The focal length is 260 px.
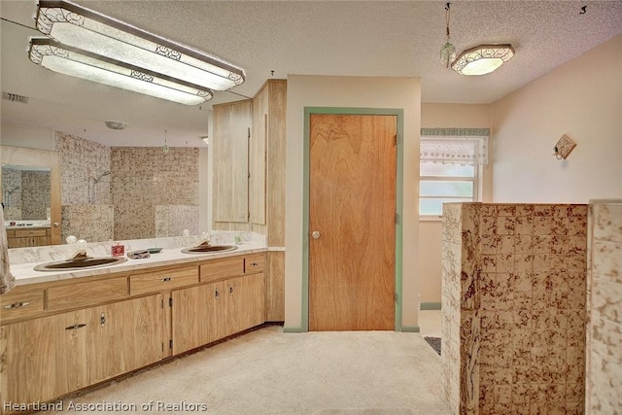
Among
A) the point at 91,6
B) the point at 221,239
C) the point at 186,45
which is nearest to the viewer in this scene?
the point at 91,6

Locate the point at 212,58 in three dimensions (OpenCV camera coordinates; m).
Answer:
(-0.83, -1.25, 2.19)

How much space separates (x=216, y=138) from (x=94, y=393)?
7.68 feet

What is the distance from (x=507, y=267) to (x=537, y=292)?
0.22m

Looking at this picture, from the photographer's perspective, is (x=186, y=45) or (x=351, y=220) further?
(x=351, y=220)

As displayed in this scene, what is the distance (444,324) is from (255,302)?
1703mm

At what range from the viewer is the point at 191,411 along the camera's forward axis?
5.34 feet

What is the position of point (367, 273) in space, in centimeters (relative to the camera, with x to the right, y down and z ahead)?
(57, 66, 261)

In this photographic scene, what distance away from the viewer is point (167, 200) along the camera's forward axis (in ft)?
8.00

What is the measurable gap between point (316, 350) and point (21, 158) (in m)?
2.67

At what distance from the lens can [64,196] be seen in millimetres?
2012

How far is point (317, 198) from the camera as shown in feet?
8.59

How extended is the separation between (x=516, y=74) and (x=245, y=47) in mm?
2569

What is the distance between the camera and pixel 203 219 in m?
2.74

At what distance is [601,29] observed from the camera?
6.20 feet

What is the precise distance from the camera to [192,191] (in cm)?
260

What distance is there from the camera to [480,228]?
4.95 feet

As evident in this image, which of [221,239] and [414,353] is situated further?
[221,239]

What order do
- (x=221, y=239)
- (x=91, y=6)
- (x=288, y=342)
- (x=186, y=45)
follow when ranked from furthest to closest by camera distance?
(x=221, y=239)
(x=288, y=342)
(x=186, y=45)
(x=91, y=6)

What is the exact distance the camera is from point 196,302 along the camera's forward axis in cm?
222

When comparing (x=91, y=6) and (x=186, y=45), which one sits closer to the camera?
(x=91, y=6)

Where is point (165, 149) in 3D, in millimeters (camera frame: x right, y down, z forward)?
(-1354, -543, 2439)

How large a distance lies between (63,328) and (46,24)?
1905mm
